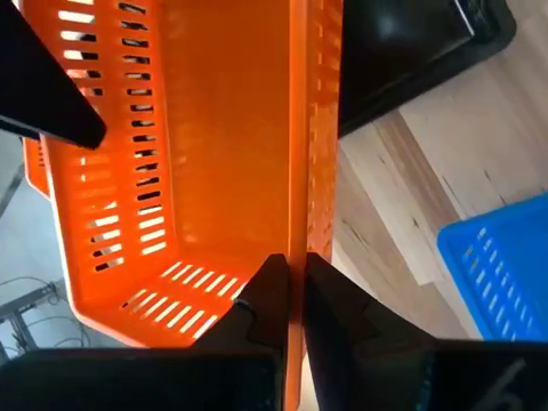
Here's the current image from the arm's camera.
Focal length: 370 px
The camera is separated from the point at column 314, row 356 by 9 centimeters.
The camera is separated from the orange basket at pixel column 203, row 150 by 18 centimeters.
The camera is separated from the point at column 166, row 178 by 19 centimeters.
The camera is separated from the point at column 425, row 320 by 25 centimeters.
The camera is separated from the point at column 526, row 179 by 20 centimeters.
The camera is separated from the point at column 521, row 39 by 18 centimeters.
